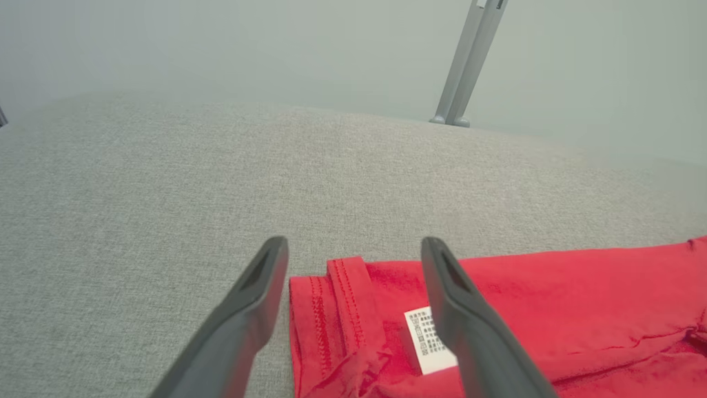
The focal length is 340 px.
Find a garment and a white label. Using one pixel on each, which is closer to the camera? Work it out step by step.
Garment: pixel (621, 314), depth ≈ 22.1 cm
White label: pixel (437, 359), depth ≈ 17.1 cm
Comparison: 17.1 < 22.1
Closer to the camera: white label
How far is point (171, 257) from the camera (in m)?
0.214
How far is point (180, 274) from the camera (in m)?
0.206
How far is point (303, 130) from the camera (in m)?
0.354
